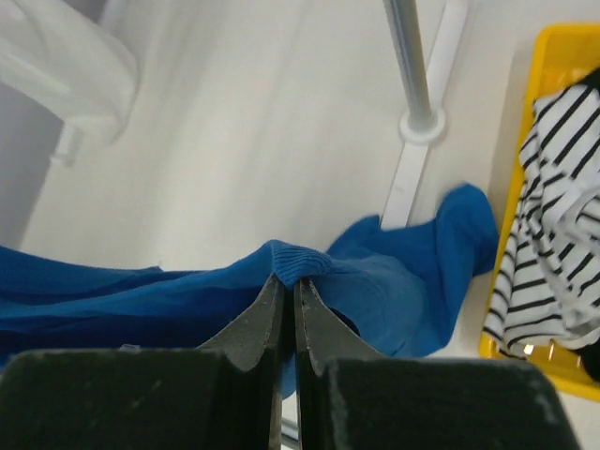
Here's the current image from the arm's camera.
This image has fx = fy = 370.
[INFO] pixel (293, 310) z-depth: 104 millimetres
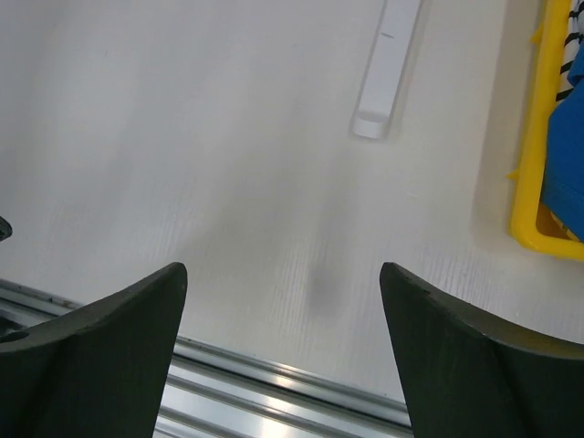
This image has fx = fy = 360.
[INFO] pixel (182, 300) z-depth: 145 millimetres
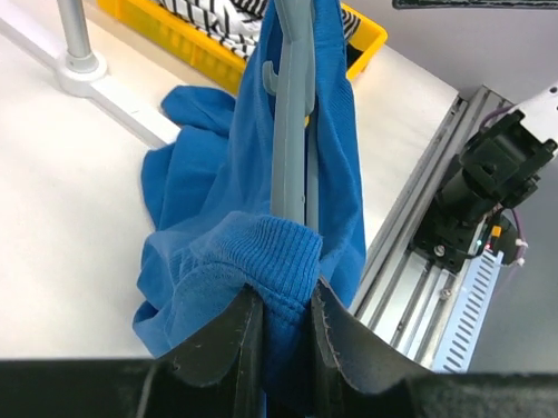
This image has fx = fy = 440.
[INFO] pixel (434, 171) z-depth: 620 millimetres
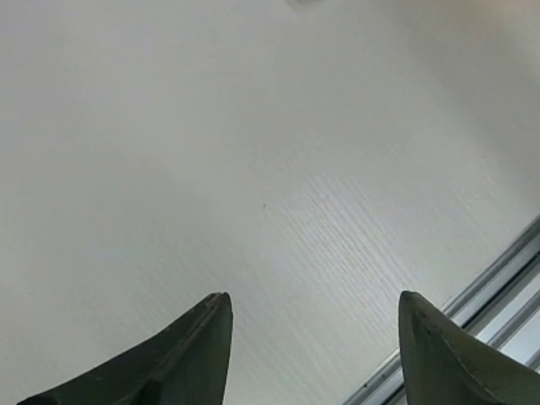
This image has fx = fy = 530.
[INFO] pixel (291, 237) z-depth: 334 millimetres
